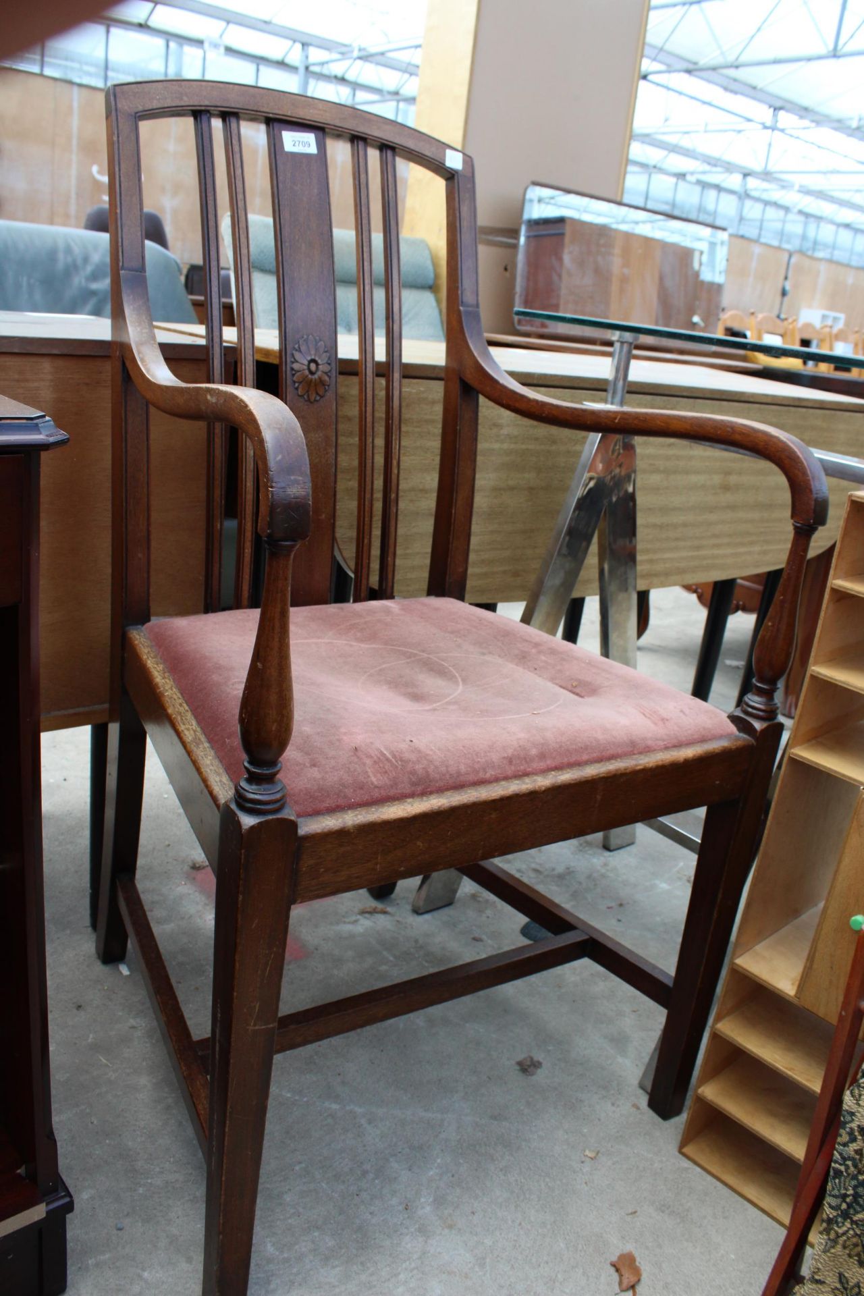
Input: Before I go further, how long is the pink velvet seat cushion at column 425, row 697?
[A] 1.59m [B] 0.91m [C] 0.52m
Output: [C]
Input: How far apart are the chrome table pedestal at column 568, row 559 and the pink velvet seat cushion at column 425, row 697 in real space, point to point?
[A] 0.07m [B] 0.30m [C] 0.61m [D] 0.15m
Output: [C]
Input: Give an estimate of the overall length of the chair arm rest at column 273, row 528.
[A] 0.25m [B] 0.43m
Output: [B]
